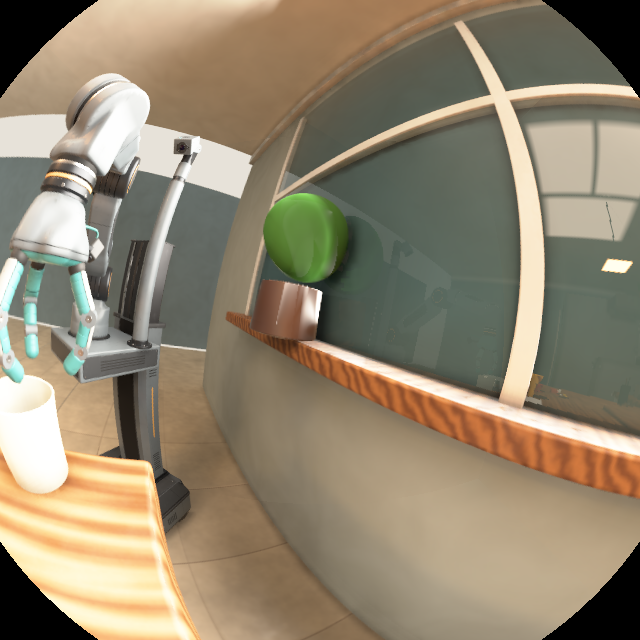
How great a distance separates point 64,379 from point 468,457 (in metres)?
3.059

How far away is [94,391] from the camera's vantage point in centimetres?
142.9

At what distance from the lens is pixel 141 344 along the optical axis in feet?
1.894

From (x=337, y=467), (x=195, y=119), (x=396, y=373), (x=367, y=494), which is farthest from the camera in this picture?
(x=195, y=119)

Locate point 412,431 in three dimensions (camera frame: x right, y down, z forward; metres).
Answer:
(0.220, 0.265, 0.485)

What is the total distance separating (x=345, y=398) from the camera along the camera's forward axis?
0.680 meters

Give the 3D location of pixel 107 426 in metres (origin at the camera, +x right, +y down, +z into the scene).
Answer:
(-1.604, 0.804, 1.119)

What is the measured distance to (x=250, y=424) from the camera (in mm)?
1225

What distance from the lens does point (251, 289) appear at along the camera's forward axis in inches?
53.83

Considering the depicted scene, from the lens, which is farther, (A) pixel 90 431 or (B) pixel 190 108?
(B) pixel 190 108

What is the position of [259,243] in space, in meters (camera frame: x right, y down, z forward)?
(-0.417, -0.528, 1.524)

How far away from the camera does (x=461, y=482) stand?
1.158 ft

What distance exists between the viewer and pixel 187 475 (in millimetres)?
1066

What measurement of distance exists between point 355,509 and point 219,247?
4.673 metres

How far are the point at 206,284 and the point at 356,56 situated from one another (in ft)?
14.040

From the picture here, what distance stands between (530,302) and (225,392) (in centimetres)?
188.4

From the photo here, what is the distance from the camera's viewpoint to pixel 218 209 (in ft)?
13.267

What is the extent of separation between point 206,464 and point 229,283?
1.522 meters

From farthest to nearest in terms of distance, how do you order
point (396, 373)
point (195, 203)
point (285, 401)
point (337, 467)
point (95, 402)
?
point (195, 203) → point (95, 402) → point (285, 401) → point (337, 467) → point (396, 373)

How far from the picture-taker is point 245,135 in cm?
202.1

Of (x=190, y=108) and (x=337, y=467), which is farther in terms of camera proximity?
(x=190, y=108)

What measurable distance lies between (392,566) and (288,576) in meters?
0.556

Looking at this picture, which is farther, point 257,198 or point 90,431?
point 257,198
